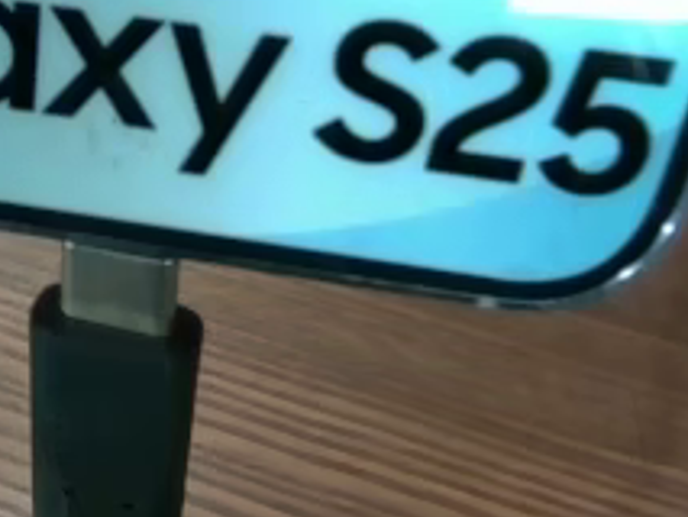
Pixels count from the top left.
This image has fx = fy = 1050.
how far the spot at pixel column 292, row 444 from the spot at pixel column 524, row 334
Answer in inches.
approximately 3.1 in
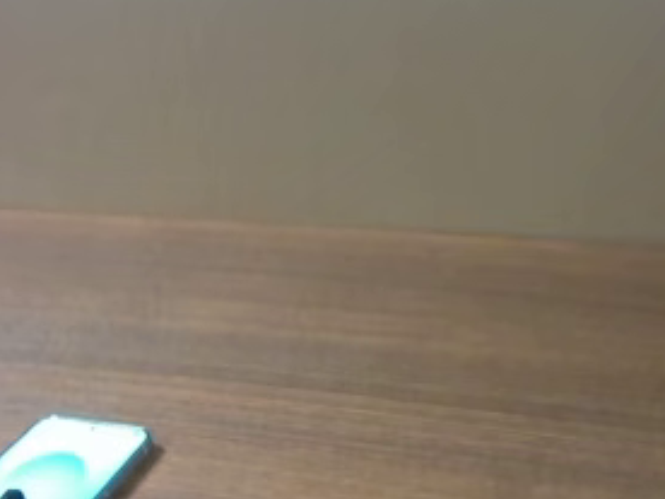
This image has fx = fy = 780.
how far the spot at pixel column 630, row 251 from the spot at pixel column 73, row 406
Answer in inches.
approximately 16.1 in
